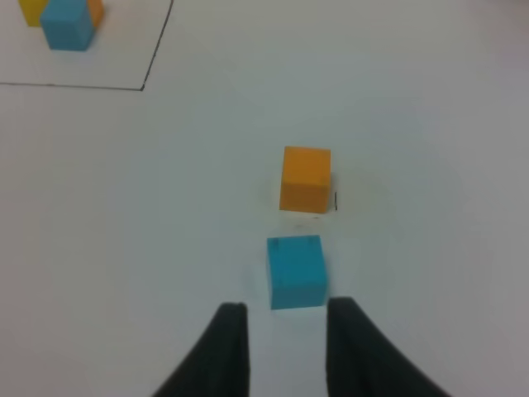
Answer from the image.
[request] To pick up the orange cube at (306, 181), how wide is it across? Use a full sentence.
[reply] The estimated width of the orange cube at (306, 181) is 1.5 inches.
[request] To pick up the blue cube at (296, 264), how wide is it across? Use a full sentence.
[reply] The estimated width of the blue cube at (296, 264) is 1.6 inches.
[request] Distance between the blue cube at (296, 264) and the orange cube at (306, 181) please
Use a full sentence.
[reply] From the blue cube at (296, 264) to the orange cube at (306, 181) it is 3.0 inches.
